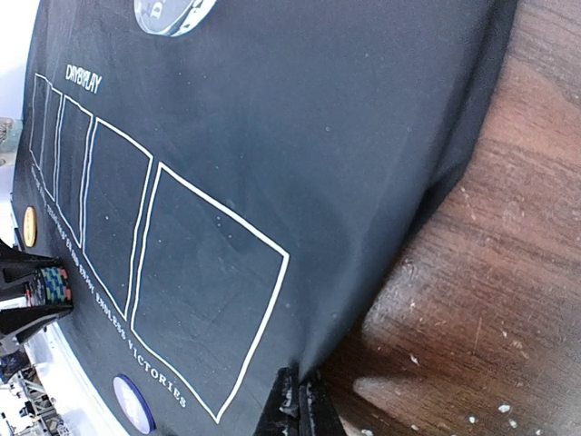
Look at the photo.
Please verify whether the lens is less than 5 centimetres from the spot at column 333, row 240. No.
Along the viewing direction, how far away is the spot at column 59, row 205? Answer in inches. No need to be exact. About 8 inches.
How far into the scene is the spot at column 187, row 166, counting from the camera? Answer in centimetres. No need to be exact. It's about 11 centimetres away.
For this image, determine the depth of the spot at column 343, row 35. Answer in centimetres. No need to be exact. Close to 7 centimetres.
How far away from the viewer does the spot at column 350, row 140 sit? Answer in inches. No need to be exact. I'd say 3 inches.
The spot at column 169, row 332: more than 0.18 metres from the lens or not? No.
